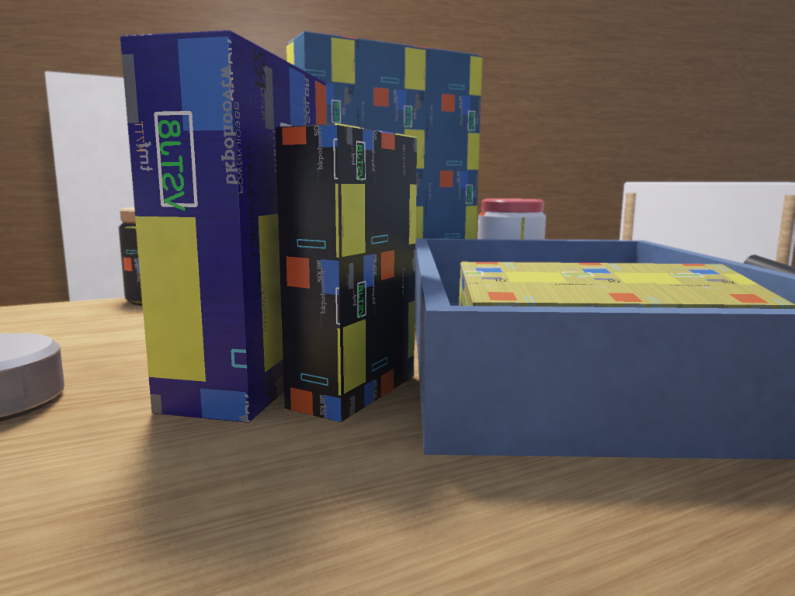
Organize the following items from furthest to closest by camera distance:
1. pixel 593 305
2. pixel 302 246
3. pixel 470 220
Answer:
pixel 470 220 > pixel 593 305 > pixel 302 246

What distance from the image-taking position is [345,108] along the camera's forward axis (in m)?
0.585

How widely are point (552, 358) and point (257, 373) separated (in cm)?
16.7

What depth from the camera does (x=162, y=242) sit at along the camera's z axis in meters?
0.313

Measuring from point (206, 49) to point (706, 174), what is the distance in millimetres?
4269

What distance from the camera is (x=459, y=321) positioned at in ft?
0.898

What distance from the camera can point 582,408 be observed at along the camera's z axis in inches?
11.08

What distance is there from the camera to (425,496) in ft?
0.818

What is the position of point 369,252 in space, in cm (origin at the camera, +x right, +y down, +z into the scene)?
(-1.6, -2.7, 33.4)

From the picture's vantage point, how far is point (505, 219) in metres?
0.688

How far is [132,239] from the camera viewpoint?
0.614 metres

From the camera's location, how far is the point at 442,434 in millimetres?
285

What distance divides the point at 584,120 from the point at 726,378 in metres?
3.694

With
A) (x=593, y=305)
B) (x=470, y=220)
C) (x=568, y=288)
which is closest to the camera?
(x=593, y=305)

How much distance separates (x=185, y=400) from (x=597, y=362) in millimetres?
229

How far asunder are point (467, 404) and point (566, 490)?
2.34 inches

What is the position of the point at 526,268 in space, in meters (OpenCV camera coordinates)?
(0.094, -0.022, 0.410)

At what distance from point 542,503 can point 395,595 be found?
0.085 metres

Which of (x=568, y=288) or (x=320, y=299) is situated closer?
(x=320, y=299)

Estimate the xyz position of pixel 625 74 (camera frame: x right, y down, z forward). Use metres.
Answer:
(1.458, -1.429, 3.618)

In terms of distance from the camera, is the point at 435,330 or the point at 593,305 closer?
the point at 435,330

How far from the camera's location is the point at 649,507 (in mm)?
241
